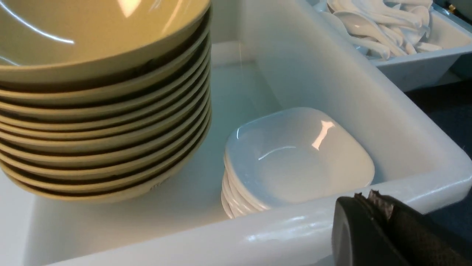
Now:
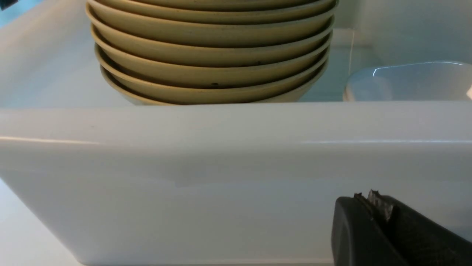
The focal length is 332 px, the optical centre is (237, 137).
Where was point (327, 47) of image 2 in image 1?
[206, 112]
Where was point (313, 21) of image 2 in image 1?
[186, 109]
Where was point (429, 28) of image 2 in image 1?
[292, 59]
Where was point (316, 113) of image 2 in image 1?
[184, 240]
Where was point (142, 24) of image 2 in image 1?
[34, 145]
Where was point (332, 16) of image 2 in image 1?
[203, 92]
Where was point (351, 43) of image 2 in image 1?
[239, 59]
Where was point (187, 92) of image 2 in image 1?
[89, 186]
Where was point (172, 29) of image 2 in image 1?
[63, 147]
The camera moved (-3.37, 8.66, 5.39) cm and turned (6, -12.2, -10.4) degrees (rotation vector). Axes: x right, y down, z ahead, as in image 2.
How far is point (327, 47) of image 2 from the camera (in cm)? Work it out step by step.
Same point in image 1: (206, 112)
Lens distortion: small
Without the rotation = (206, 112) rotated by (-6, 12.2, 10.4) degrees = (279, 148)
Shift in y = 148 - 47 = 101 px
Pixels from centre = 148 - 137 = 11 px
Depth = (focal length * move down - pixels from centre * move ahead) / shift = (332 * 8.66 - 11 * 5.39) / 101 = (2875.12 - 59.29) / 101 = 2815.83 / 101 = 27.9 cm
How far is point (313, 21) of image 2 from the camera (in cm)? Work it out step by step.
Same point in image 1: (186, 109)
Lens distortion: small
Without the rotation = (186, 109) rotated by (-6, 12.2, 10.4) degrees = (260, 142)
Shift in y = 142 - 21 = 121 px
Pixels from centre = 142 - 137 = 5 px
Depth = (focal length * move down - pixels from centre * move ahead) / shift = (332 * 8.66 - 5 * 5.39) / 121 = (2875.12 - 26.95) / 121 = 2848.17 / 121 = 23.5 cm
